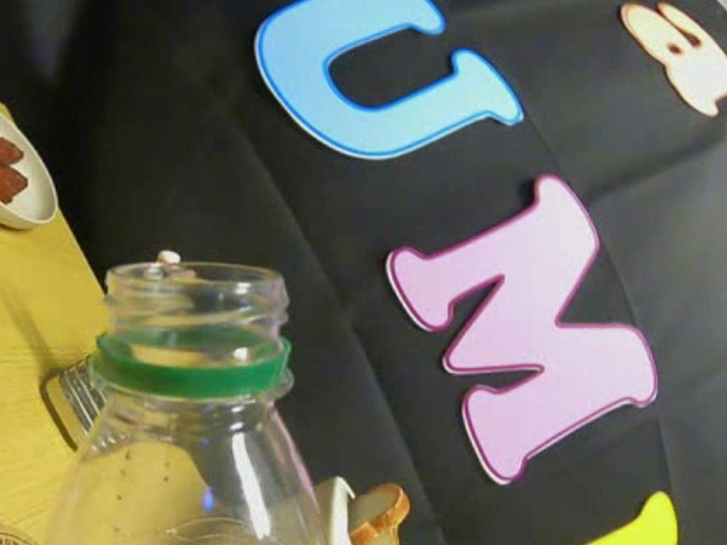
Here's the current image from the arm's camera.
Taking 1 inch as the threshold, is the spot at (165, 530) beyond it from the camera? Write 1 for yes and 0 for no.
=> 1
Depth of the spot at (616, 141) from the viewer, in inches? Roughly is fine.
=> 30 inches
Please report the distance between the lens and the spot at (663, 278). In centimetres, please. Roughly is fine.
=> 75 centimetres
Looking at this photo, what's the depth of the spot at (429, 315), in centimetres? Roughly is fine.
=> 72 centimetres
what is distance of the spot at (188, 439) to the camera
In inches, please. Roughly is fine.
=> 3 inches
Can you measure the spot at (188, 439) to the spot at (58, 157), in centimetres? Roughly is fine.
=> 79 centimetres
